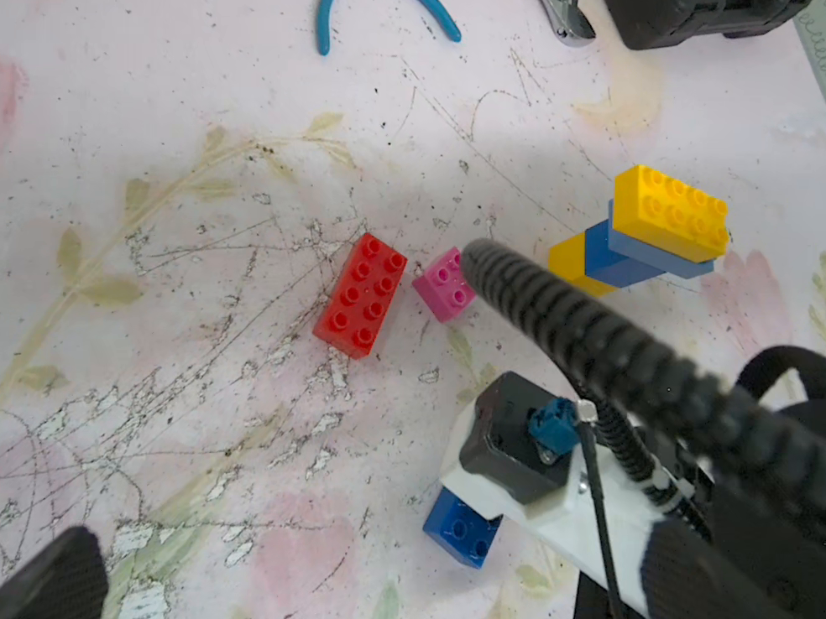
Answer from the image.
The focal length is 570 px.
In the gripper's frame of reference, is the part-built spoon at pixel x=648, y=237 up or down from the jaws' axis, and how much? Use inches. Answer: Down: 2.1 inches.
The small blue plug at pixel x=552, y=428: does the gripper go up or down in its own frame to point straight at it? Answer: Down.
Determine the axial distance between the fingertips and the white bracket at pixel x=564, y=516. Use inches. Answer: Around 3.0 inches.
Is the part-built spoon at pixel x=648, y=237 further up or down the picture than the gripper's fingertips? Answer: Up.
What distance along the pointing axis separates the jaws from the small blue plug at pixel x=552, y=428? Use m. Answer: Around 0.094 metres.
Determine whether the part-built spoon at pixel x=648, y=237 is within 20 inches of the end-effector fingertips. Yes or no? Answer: Yes.
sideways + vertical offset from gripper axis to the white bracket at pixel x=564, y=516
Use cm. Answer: Right: 6.8 centimetres and down: 8.7 centimetres.
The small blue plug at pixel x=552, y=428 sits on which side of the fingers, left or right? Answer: Right.
